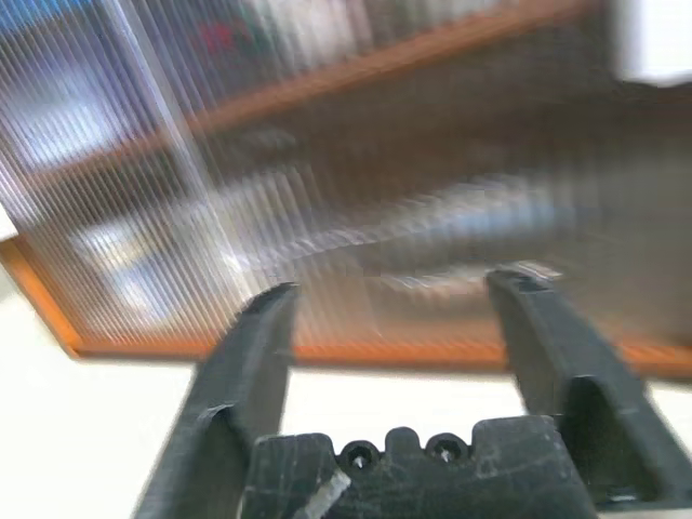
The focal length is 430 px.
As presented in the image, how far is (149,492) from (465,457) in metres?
0.046

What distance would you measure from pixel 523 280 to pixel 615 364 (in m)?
0.031

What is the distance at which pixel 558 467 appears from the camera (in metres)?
0.057

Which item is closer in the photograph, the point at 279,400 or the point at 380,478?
the point at 380,478

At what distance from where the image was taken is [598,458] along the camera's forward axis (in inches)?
2.83

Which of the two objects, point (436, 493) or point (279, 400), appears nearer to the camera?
point (436, 493)

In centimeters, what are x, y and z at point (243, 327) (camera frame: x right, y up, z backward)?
(-2.1, -1.5, -9.1)

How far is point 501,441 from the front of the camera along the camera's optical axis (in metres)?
0.061

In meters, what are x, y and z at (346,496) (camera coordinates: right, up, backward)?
(0.001, -0.032, -0.057)

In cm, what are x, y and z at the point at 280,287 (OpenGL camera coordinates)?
(-1.6, -0.8, -10.9)

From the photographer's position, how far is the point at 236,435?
0.075m

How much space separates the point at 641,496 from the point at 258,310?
7.7 cm

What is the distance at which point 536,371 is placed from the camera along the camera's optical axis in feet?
0.273

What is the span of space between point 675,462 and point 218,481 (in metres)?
0.070

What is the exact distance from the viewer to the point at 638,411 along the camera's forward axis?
2.59 inches

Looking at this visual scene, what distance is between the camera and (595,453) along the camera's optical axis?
0.238 feet

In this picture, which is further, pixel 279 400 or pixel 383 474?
pixel 279 400

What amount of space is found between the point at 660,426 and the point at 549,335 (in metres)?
0.022

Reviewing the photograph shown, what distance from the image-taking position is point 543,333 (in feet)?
0.266

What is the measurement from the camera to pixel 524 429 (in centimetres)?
6.1
